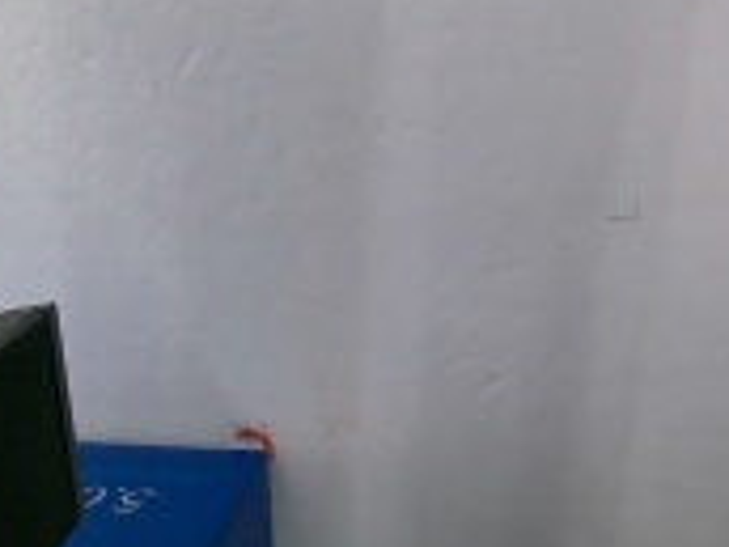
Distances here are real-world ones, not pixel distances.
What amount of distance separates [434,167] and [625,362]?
6.3 cm

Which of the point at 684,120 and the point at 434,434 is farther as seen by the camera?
the point at 434,434

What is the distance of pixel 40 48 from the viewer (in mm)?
210

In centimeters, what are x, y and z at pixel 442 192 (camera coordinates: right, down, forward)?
(1.8, -1.8, 20.6)

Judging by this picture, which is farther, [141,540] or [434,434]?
[434,434]

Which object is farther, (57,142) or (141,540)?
(57,142)

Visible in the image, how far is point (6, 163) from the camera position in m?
0.22

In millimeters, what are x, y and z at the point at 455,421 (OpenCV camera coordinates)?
(22, 36, 219)

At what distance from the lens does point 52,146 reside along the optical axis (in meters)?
0.21

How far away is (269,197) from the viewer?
0.21 m

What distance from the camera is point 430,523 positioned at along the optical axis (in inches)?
8.90

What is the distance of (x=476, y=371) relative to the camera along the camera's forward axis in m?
0.21

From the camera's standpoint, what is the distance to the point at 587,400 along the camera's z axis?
21.3 cm

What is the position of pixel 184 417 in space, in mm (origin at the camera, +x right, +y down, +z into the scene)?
(-44, 35, 228)

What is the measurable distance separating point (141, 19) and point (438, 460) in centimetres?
12.1

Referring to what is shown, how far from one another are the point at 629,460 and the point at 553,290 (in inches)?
1.82

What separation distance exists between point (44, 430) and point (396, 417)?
13.4cm

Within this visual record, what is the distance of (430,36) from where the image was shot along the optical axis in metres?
0.20

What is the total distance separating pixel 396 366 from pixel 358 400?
13 millimetres

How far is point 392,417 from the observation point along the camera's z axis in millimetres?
221

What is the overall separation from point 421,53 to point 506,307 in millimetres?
60
